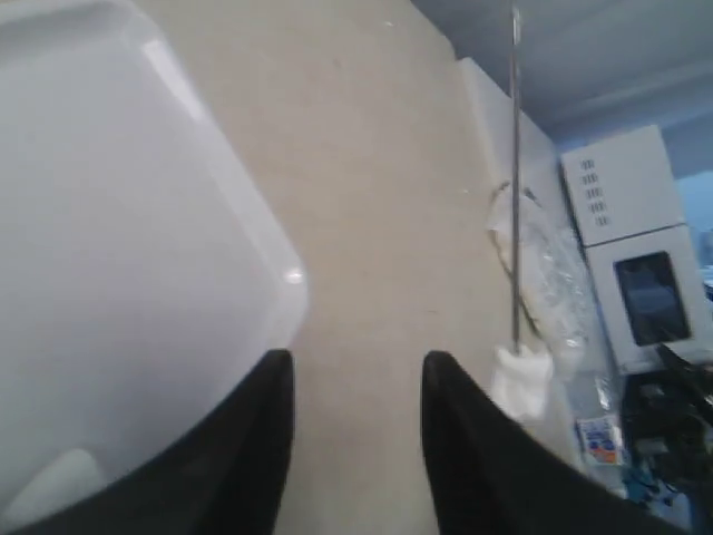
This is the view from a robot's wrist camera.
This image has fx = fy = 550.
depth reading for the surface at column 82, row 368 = 19.8 centimeters
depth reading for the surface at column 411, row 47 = 71.0 centimeters
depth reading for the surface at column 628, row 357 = 150.2 centimeters
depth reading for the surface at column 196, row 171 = 28.0 centimeters
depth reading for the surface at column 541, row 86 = 142.5 centimeters
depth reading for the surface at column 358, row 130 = 48.5 centimeters
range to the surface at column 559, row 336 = 79.2 centimeters
